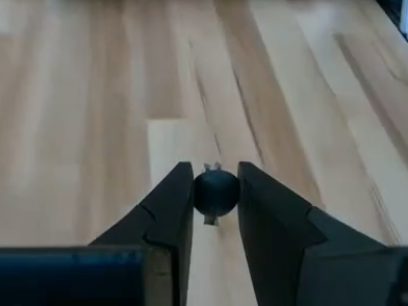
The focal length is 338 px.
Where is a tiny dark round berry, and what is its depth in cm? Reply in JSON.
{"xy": [217, 190], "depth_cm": 9.7}
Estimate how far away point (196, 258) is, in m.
0.223
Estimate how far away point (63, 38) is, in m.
0.330
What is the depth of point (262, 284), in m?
0.077
